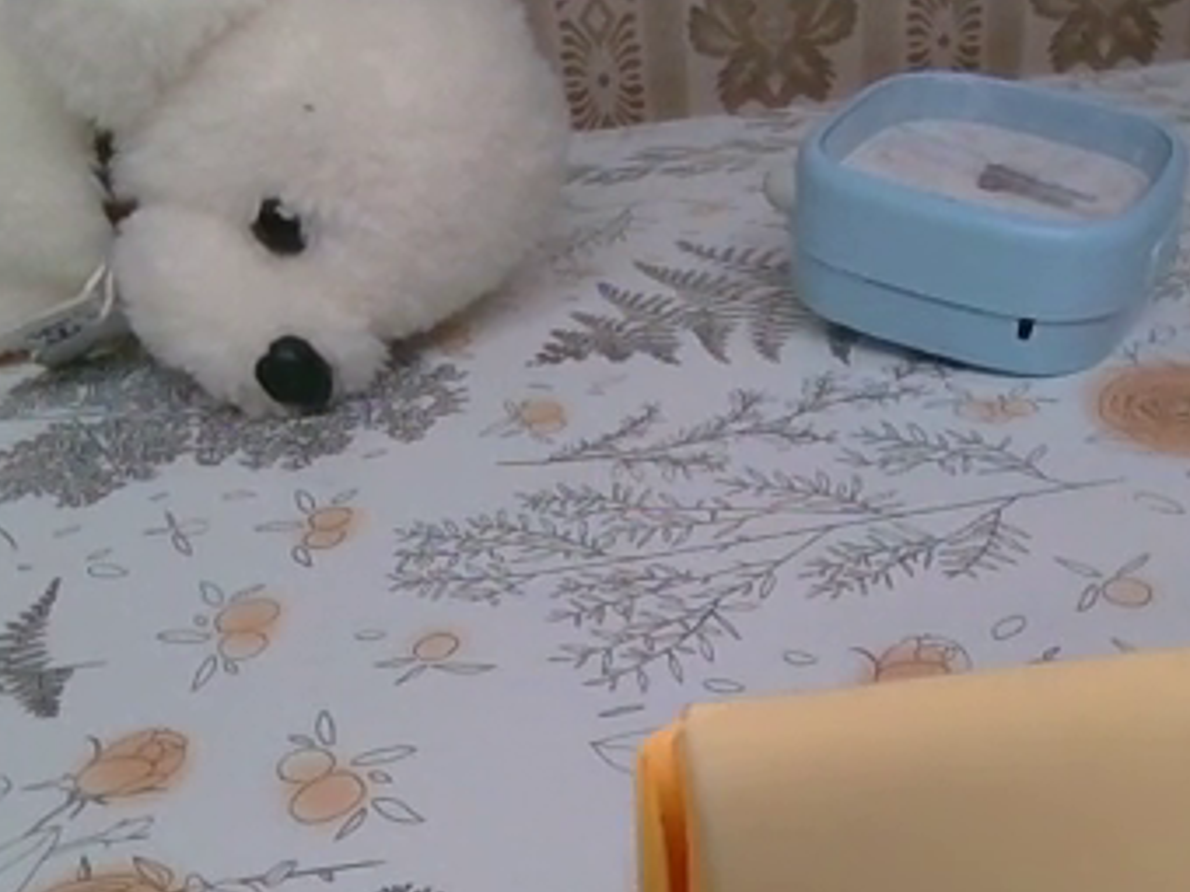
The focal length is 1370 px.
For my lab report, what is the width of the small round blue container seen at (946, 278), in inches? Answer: 3.6 inches
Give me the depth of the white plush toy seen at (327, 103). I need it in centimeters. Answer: 30.3 centimeters
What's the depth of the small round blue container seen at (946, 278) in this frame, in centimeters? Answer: 32.1 centimeters
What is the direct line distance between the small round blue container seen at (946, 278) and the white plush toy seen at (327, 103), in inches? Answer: 5.8 inches
